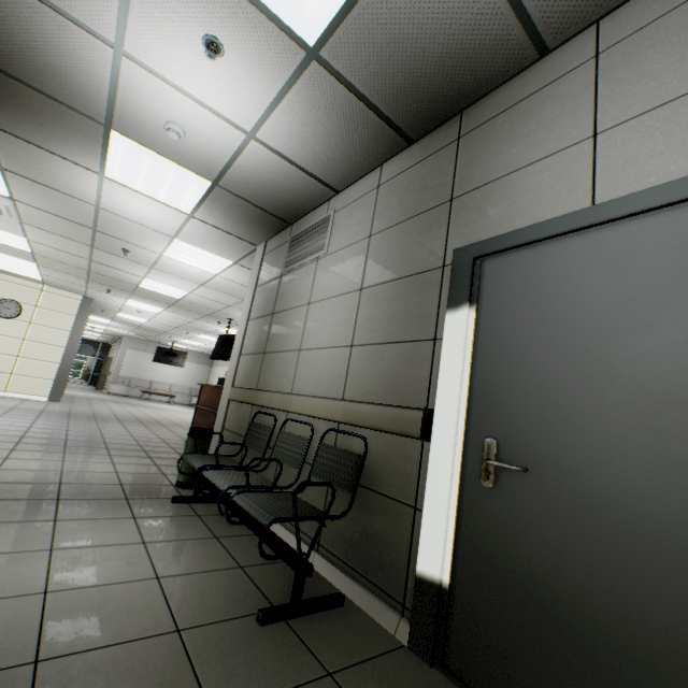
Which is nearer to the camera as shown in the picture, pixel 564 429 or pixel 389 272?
pixel 564 429

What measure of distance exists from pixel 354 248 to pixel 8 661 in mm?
3040

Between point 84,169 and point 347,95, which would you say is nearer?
point 347,95

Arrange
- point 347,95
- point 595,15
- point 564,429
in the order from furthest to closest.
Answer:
1. point 347,95
2. point 595,15
3. point 564,429

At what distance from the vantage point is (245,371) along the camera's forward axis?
4352 mm

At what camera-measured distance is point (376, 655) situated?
64.2 inches

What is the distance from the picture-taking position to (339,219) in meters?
3.46

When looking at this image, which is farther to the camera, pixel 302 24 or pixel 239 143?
pixel 239 143

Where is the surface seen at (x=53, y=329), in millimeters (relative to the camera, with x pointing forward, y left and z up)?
(10258, 8671, 433)

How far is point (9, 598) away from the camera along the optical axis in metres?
1.58

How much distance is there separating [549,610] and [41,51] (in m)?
4.56

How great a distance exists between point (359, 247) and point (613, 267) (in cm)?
195

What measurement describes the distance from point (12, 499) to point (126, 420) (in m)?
6.70

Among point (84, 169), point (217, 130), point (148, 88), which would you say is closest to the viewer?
point (148, 88)

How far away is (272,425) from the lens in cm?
345

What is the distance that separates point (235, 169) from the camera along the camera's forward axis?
11.4 ft

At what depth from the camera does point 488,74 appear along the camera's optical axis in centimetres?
216

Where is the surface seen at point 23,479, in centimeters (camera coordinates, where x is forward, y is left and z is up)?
(316, 295, -125)

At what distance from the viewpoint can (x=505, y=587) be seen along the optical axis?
57.7 inches

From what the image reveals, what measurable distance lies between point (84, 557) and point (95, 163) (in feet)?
12.8

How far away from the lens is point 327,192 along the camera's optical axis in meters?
3.61

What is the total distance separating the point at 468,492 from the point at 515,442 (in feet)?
1.15

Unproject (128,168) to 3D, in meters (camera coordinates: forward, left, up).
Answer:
(3.78, 2.37, 1.93)
